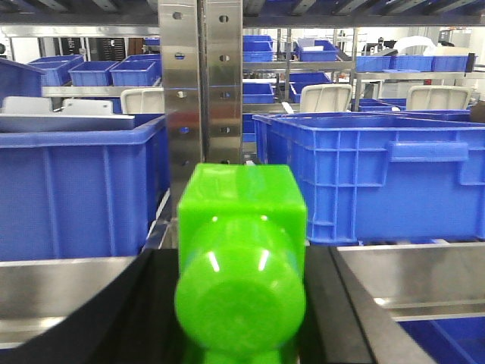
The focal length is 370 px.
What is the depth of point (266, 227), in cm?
8.6
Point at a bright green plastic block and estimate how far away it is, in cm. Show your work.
Pixel: (240, 219)
Endpoints: (179, 263), (304, 264)
Apparent span = √((304 − 179)² + (264 − 263)²) = 125 px
Actual span ≈ 2.9 cm
Distance from the camera = focal length × actual span / apparent span = 370 × 2.9 / 125 = 8.6 cm
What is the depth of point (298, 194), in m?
0.095
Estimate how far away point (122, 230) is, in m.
0.460
